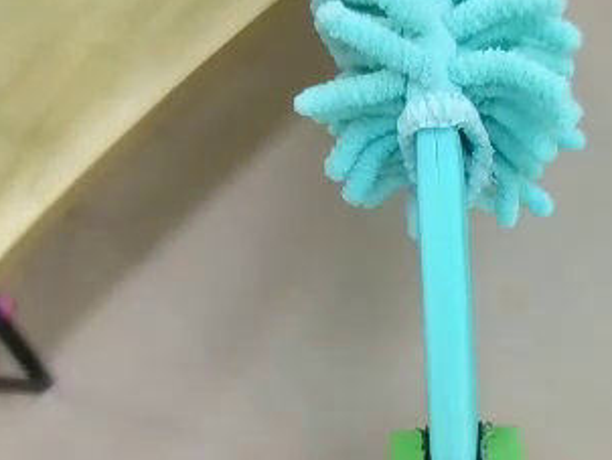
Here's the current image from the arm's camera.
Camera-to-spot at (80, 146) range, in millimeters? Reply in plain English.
291mm, roughly.

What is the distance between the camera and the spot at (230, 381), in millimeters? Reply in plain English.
Depth: 423mm.

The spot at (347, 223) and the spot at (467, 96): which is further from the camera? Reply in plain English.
The spot at (347, 223) is deeper.

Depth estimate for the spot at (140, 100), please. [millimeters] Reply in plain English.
Estimated at 294mm.

